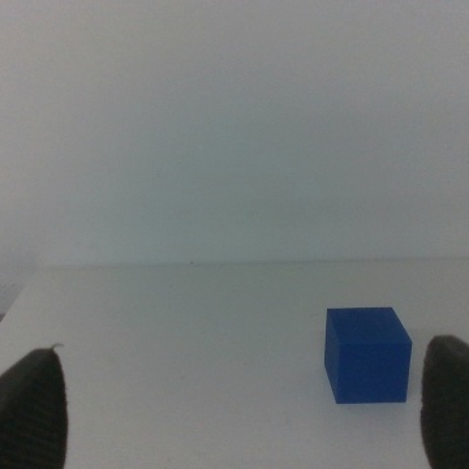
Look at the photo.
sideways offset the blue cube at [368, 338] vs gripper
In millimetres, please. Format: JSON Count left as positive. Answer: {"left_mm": -98}
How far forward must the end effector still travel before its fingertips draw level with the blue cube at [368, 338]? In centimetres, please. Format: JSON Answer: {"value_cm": 26.2}
